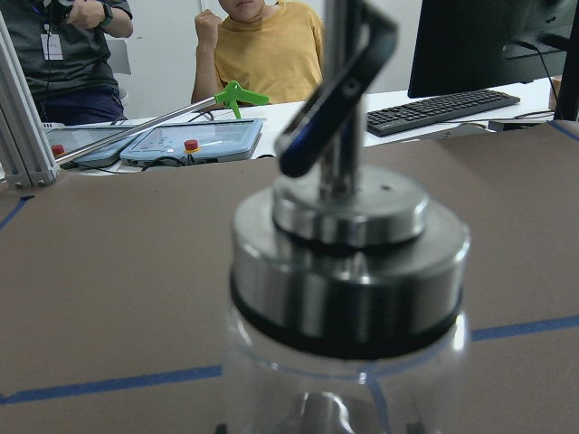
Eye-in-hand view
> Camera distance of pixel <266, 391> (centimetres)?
The depth is 25.8 centimetres.
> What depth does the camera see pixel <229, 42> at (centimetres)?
The depth is 146.9 centimetres.
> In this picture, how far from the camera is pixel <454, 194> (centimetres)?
Close to 50.6 centimetres.
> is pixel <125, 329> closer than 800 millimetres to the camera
yes
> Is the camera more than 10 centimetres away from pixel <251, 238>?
yes
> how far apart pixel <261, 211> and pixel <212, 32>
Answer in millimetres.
1316 millimetres or so.
